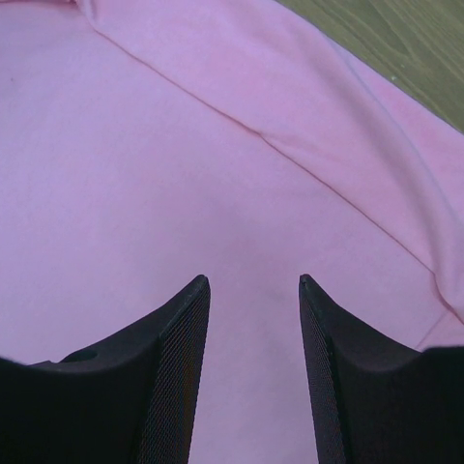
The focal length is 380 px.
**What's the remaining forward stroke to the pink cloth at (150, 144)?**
15.3cm

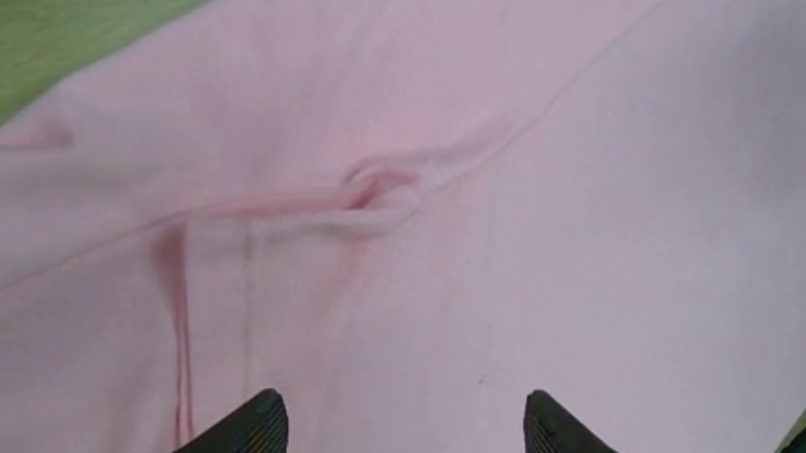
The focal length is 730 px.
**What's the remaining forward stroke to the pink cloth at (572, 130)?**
17.2cm

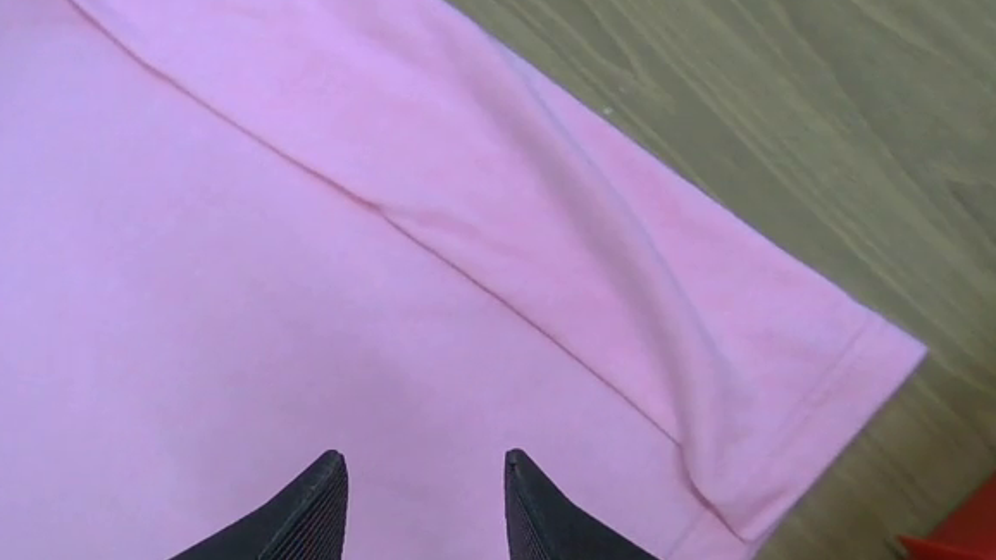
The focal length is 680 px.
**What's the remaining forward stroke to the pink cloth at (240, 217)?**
15.0cm

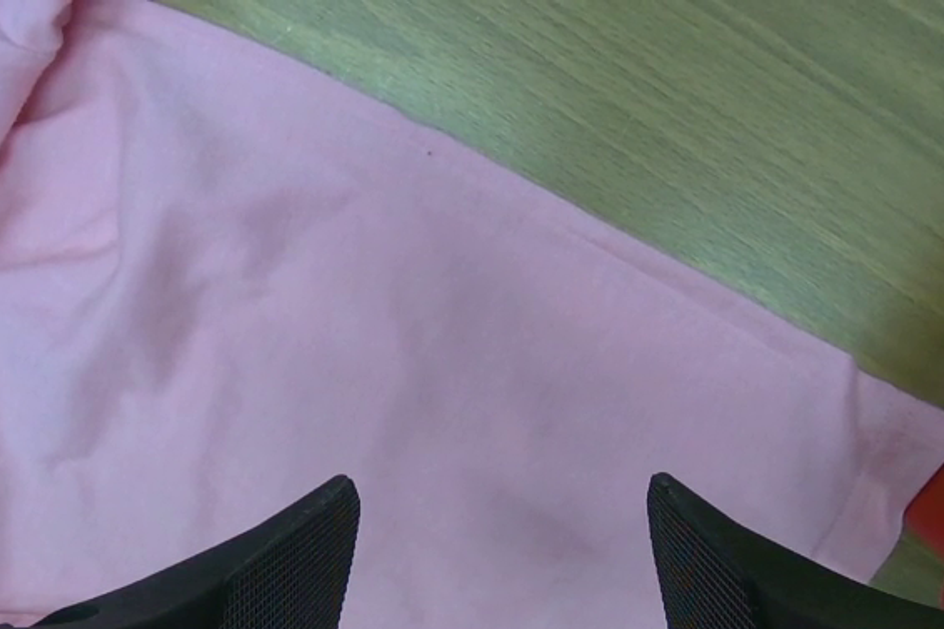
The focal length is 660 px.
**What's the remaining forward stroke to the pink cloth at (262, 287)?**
9.5cm

